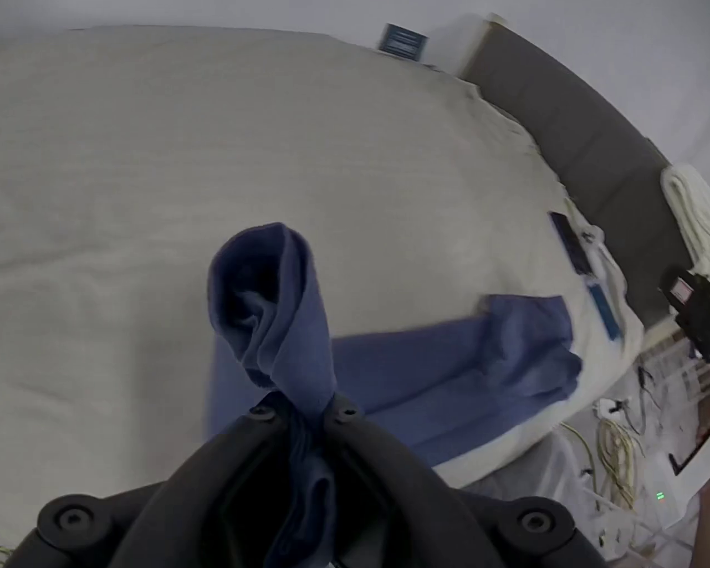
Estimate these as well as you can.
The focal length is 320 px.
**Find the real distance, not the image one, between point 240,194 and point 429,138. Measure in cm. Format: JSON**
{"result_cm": 43.9}

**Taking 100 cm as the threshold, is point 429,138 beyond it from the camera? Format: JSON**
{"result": false}

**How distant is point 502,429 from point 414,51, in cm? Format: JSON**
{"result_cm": 126.9}

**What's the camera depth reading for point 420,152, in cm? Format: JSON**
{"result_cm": 56.1}

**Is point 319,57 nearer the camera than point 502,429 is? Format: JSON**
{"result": false}

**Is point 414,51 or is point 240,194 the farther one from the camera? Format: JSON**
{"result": "point 414,51"}

